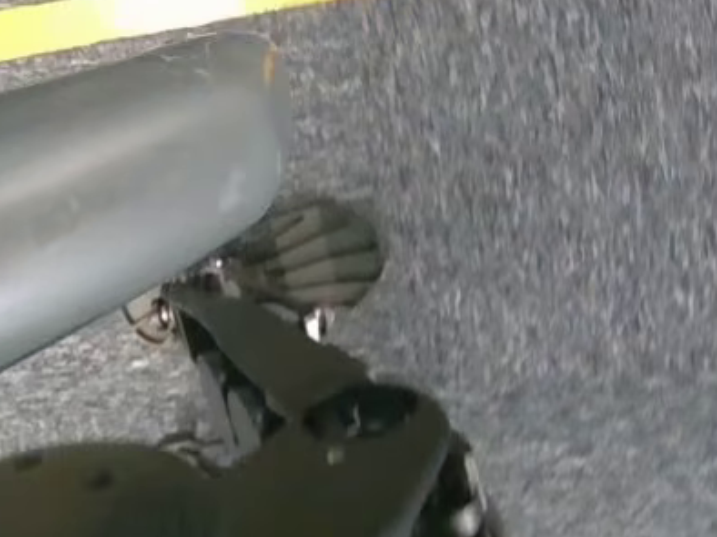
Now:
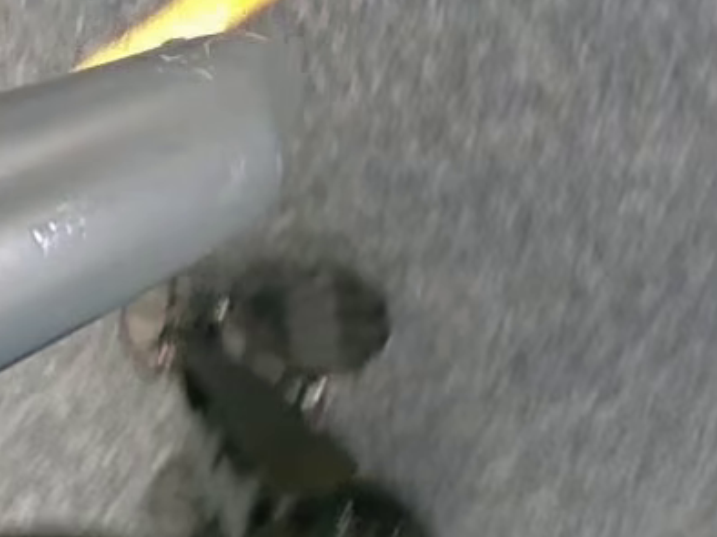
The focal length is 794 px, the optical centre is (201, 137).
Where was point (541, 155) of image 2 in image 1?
[503, 80]
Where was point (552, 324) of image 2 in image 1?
[534, 245]
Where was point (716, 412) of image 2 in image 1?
[699, 307]
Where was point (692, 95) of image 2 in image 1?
[639, 3]
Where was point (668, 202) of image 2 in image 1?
[630, 110]
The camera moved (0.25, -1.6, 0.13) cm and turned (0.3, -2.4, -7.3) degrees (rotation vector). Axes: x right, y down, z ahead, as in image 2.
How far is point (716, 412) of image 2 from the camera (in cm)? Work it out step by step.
In image 1: (699, 307)
Lens distortion: too large to triangulate
Depth by eye: about 41.3 cm
